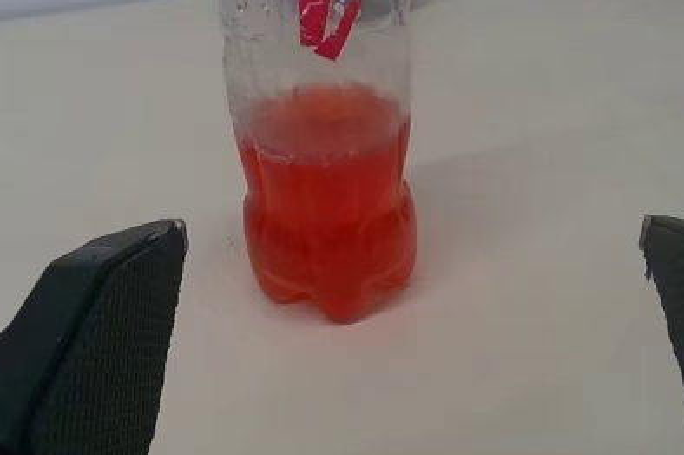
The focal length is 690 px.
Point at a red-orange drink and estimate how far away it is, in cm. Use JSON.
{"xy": [323, 148], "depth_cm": 20.6}
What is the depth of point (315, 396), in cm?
21.4
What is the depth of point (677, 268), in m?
0.094
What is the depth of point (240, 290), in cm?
26.1
